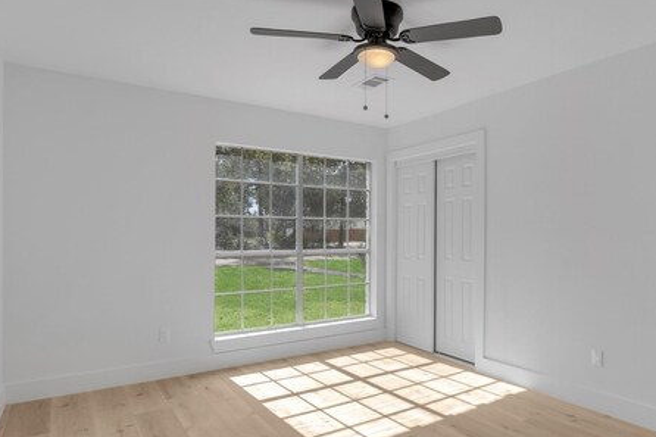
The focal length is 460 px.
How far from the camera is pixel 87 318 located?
401 cm

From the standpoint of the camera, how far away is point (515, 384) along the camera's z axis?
3.74 metres

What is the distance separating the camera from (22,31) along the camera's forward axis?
326 cm

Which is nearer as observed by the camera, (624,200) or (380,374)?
(624,200)

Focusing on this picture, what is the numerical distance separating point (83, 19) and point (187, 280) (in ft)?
7.38

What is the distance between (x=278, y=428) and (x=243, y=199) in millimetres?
2431

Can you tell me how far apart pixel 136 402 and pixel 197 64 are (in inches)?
103

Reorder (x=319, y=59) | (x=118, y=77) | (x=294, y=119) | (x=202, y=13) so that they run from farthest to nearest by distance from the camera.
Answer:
(x=294, y=119), (x=118, y=77), (x=319, y=59), (x=202, y=13)

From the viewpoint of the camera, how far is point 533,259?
3669 millimetres

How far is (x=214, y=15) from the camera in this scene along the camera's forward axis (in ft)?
9.37

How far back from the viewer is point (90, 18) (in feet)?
9.86

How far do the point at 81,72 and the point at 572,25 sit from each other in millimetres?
3688

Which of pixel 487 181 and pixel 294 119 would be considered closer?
pixel 487 181

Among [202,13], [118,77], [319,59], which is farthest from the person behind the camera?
[118,77]

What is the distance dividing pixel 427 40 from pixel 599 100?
5.56 feet

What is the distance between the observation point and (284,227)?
504cm

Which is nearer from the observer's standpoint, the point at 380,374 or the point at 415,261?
the point at 380,374

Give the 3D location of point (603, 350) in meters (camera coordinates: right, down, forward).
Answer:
(2.02, 0.97, 3.11)

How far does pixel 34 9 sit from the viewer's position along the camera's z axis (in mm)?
2940

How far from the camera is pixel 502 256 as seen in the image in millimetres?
3953

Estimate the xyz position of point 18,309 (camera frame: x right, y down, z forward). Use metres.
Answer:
(-2.34, 0.71, 3.81)

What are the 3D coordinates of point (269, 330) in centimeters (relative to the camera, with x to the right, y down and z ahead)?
(-59, 118, 489)

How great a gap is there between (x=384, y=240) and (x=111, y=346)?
118 inches
